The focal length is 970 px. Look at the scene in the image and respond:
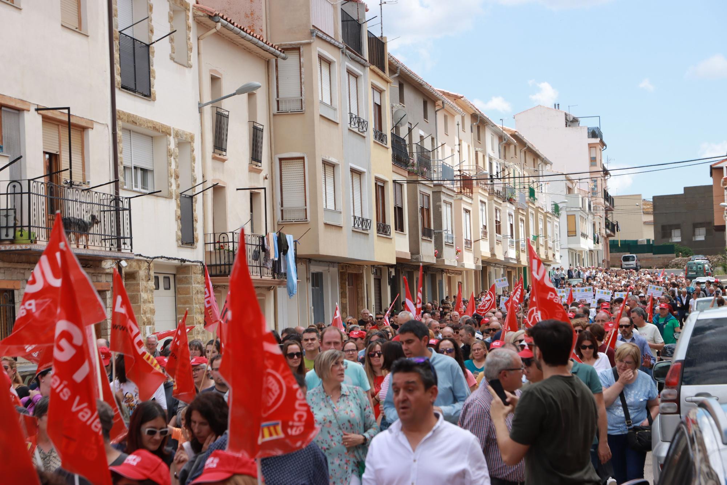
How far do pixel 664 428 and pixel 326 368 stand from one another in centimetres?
301

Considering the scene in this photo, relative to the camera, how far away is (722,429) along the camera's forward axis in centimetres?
337

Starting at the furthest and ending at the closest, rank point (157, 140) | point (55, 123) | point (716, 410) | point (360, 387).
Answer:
1. point (157, 140)
2. point (55, 123)
3. point (360, 387)
4. point (716, 410)

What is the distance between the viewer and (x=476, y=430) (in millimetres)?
6555

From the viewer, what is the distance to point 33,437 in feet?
22.7

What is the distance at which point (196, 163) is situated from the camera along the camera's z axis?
2258 cm

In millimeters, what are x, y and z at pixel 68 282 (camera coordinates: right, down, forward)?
(-1591, 216, 5223)

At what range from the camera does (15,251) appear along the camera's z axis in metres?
16.0

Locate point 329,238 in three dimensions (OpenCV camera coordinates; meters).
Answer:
(-0.97, -0.11, 27.33)

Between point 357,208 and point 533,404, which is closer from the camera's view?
point 533,404

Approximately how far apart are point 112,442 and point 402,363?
8.98ft

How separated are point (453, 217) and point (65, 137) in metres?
27.5

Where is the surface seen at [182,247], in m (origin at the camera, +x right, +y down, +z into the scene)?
(-4.11, 0.12, 21.97)

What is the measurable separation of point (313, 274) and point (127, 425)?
21246 millimetres

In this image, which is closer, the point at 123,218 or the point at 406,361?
the point at 406,361

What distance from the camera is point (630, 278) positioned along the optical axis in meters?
65.2

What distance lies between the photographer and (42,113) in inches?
683

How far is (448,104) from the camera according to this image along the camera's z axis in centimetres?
4400

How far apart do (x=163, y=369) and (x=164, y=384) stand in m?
1.34

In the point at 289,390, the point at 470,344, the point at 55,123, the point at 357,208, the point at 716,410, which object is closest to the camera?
the point at 716,410

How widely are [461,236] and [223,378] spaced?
132 ft

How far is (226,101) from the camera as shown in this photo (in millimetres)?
24328

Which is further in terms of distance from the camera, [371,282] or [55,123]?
[371,282]
